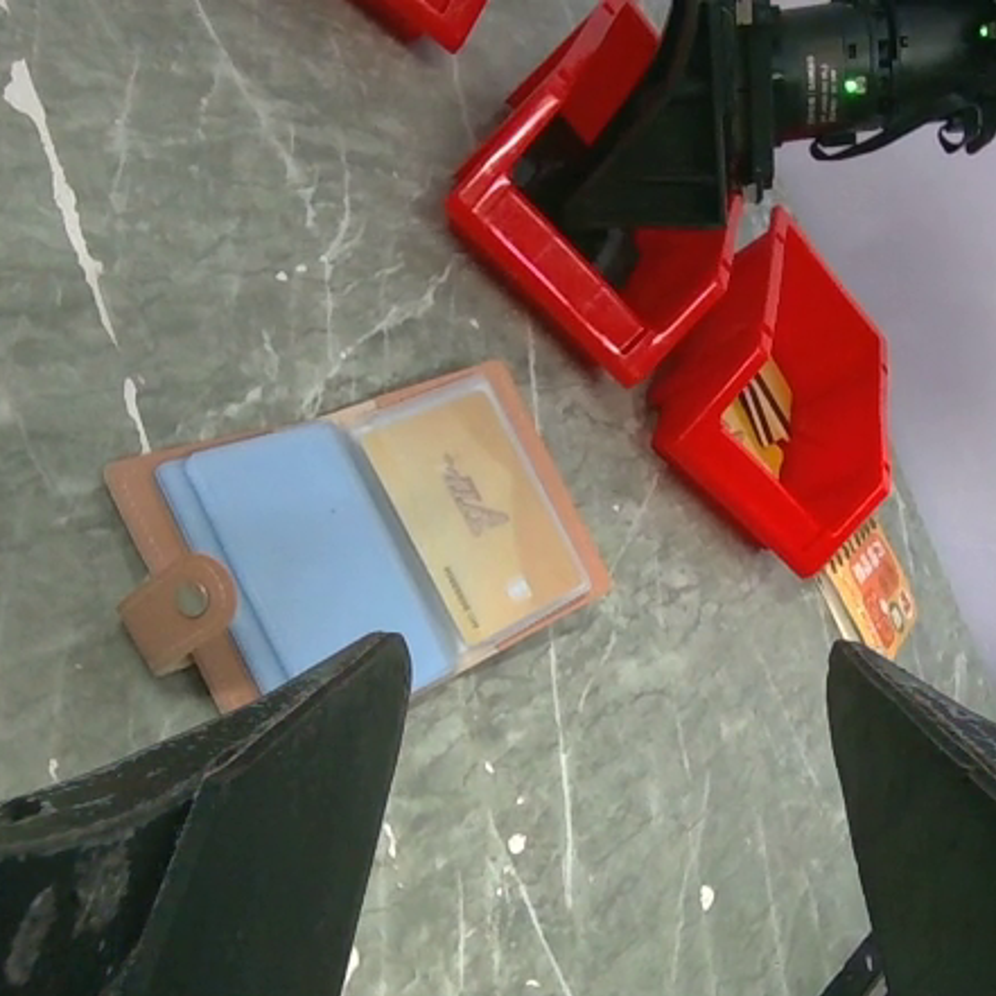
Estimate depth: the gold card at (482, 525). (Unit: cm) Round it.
That's 32 centimetres.
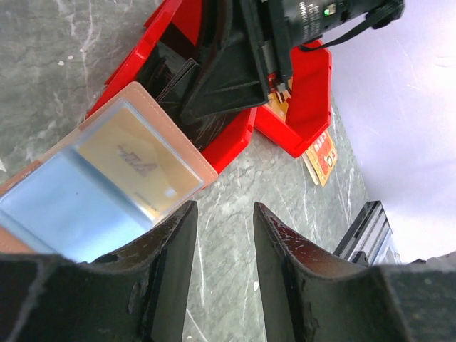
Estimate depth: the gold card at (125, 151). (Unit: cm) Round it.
That's 21 centimetres.
